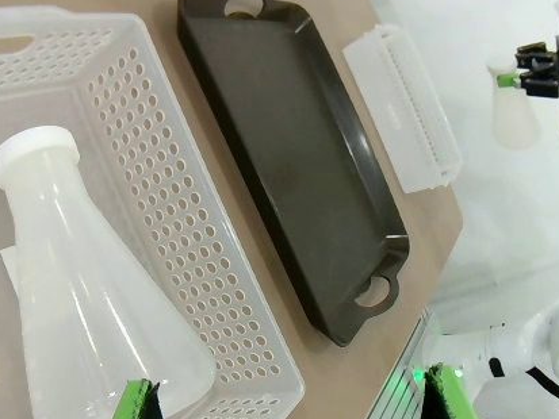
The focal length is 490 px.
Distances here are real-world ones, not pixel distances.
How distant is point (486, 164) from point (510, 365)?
3.084ft

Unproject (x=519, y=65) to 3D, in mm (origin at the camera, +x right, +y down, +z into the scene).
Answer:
(402, -248, 736)

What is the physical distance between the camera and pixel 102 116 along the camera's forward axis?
33.6 cm

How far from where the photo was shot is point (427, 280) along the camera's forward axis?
2.581 feet

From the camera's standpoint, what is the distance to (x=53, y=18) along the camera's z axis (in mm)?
246

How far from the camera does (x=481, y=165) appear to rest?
1.689 meters

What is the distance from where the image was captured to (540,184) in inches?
62.95

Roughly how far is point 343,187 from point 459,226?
0.551 m

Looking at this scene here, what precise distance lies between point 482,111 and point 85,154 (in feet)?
5.239

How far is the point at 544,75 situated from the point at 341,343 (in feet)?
1.854

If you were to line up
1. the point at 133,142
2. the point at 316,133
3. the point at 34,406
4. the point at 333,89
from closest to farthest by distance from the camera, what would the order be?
the point at 34,406 → the point at 133,142 → the point at 316,133 → the point at 333,89

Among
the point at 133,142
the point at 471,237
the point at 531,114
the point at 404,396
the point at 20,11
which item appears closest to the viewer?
the point at 20,11

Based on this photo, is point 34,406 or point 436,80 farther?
point 436,80

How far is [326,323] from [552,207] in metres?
1.481

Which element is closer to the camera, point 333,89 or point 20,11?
point 20,11

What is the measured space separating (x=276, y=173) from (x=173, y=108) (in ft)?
0.714

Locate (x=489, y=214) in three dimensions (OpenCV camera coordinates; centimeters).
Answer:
(78.3, 0.9, 171.8)

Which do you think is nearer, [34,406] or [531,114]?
[34,406]

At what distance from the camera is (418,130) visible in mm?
787

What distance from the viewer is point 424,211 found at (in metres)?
0.883

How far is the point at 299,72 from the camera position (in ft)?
2.065

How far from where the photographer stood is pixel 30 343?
214 millimetres

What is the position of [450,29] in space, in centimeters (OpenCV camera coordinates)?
(60.7, -65.3, 160.6)
